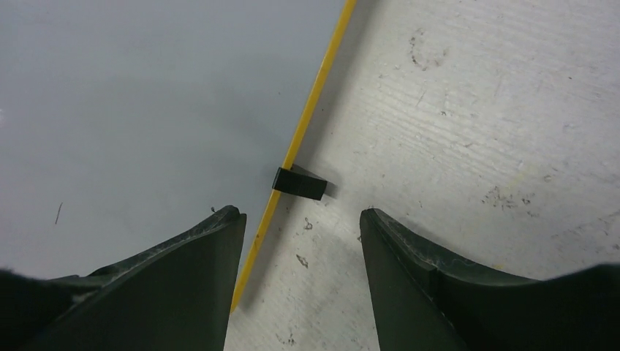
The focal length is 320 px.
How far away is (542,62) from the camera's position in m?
0.146

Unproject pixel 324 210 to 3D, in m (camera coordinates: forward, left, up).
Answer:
(0.201, -0.010, -0.023)

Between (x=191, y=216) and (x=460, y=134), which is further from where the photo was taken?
(x=191, y=216)

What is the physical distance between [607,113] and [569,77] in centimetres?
2.2

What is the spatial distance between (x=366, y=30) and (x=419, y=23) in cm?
3.1

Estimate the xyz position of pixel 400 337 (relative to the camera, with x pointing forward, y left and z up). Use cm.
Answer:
(8.8, -2.6, -4.5)

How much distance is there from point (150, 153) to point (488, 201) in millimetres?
210

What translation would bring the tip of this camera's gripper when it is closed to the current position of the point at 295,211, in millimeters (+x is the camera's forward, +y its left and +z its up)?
(62, 5, -6)

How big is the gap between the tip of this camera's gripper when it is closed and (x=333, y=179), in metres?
0.055

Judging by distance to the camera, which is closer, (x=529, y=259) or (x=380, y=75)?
(x=529, y=259)

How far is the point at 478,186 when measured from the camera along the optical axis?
15.7 cm

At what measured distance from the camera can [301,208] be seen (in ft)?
0.687

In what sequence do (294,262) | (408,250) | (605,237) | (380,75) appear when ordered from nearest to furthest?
(408,250), (605,237), (380,75), (294,262)

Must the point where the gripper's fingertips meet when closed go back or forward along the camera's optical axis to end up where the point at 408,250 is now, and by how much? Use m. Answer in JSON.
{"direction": "back", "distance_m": 0.060}

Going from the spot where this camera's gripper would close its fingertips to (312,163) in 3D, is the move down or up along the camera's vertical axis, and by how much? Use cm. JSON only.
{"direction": "up", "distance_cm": 2.6}

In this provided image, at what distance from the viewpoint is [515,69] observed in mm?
151

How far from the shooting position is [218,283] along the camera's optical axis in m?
0.107

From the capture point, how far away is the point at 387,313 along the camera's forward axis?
0.102 m

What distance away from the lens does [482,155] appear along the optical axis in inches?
6.17

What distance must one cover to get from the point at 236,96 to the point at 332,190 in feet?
0.296

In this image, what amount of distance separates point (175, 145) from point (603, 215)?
0.775 ft

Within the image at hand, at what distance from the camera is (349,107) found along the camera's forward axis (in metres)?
0.195

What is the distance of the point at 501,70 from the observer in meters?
0.154

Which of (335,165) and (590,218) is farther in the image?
(335,165)

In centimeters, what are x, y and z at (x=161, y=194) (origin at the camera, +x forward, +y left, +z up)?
(22.5, 10.4, -1.4)

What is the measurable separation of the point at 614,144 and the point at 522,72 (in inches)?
1.90

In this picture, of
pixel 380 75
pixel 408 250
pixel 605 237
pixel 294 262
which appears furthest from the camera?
pixel 294 262
